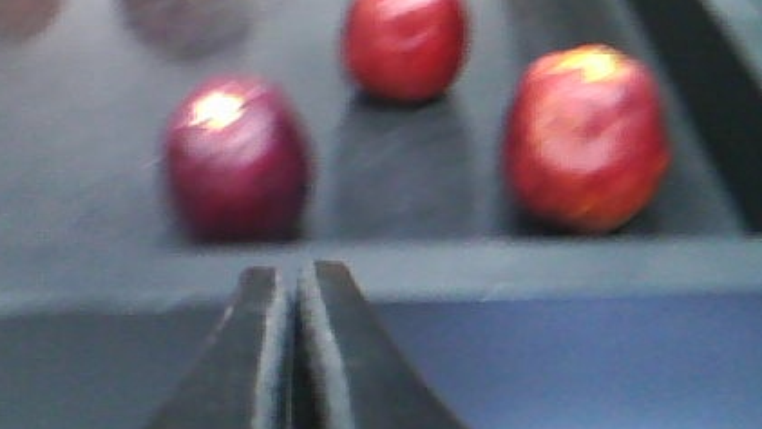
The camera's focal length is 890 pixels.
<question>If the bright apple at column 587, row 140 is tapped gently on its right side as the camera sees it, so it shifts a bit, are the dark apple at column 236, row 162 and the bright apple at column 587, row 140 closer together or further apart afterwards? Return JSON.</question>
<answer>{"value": "closer together"}</answer>
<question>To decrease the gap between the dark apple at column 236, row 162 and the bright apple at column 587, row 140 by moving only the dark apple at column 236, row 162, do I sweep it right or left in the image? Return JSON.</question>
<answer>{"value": "right"}</answer>
